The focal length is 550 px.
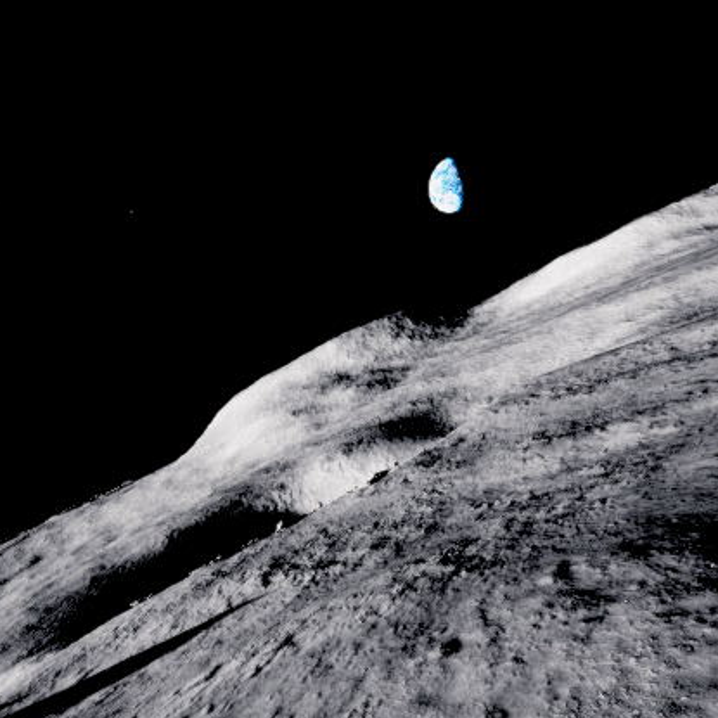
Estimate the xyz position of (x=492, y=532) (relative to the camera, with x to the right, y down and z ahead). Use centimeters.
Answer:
(516, 711, 2225)

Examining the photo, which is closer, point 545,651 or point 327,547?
point 545,651

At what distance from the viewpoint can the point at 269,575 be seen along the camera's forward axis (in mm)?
36615

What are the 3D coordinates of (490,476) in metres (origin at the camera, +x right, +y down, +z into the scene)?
(8.53, 8.26, 37.79)

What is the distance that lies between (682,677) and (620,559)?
18.1 ft

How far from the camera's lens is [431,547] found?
81.6ft

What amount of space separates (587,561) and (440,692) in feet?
18.0

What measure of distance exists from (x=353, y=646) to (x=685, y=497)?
9.31 metres

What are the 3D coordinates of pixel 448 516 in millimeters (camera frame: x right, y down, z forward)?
(4897, 9206, 31397)

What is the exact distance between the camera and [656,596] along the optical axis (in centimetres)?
937

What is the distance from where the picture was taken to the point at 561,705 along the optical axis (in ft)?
23.1

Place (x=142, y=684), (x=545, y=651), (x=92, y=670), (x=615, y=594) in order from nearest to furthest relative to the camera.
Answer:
(x=545, y=651)
(x=615, y=594)
(x=142, y=684)
(x=92, y=670)

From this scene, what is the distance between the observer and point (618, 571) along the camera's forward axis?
11256mm

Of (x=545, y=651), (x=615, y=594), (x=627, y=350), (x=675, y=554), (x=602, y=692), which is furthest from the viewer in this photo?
(x=627, y=350)

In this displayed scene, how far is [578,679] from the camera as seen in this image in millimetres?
7535

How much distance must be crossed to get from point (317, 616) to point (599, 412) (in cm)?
3183

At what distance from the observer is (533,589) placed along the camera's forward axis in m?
12.3

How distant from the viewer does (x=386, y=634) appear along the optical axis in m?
13.4

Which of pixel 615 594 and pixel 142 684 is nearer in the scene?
pixel 615 594

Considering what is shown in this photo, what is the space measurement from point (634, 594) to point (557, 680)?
287 cm

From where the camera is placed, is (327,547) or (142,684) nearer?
(142,684)

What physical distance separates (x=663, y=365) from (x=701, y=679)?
49.8 m

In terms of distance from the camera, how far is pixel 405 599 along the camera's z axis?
16.3 meters
